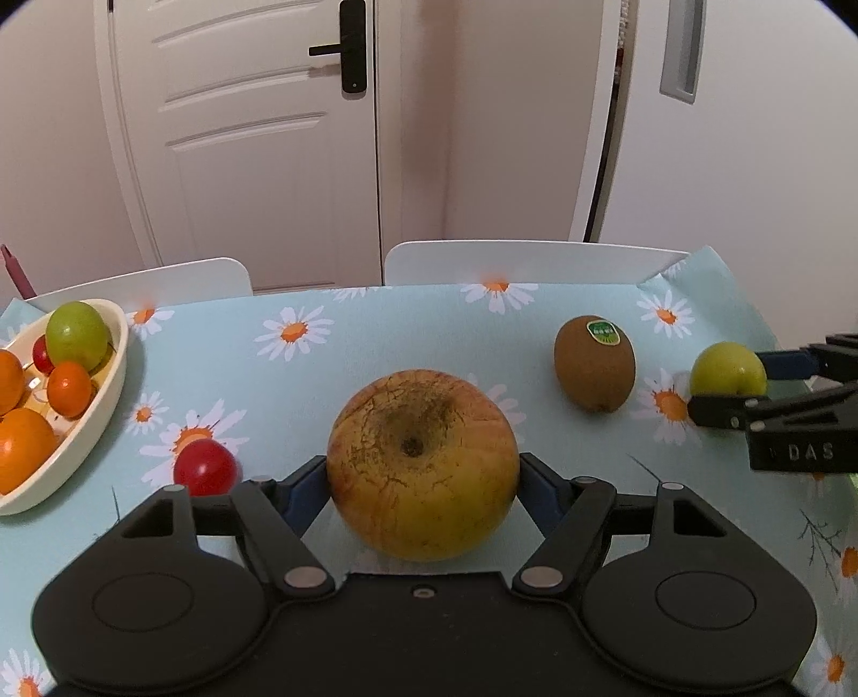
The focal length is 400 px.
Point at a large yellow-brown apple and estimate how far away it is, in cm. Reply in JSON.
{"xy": [422, 464], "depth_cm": 12.0}
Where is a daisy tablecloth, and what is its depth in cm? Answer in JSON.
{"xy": [333, 376], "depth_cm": 23.0}
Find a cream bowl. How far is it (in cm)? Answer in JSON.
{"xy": [108, 408], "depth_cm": 17.9}
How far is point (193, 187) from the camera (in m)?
0.958
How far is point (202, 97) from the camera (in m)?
0.776
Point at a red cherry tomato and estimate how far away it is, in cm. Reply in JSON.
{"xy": [205, 468], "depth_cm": 15.7}
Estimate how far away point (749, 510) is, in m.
0.160
